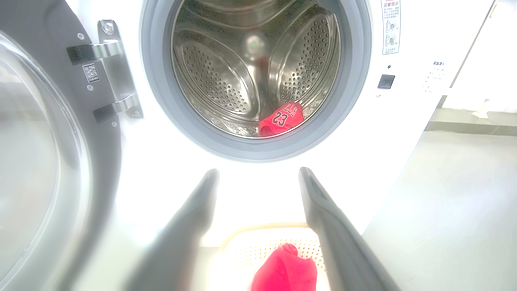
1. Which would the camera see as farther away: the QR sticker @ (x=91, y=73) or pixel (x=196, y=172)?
pixel (x=196, y=172)
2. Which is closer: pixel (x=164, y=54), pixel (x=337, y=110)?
pixel (x=164, y=54)
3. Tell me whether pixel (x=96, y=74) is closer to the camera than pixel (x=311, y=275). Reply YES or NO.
YES
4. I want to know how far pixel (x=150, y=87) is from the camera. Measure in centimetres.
30.1
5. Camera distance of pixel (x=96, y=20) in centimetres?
24.1
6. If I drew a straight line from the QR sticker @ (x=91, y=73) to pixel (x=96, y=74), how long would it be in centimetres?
0.7
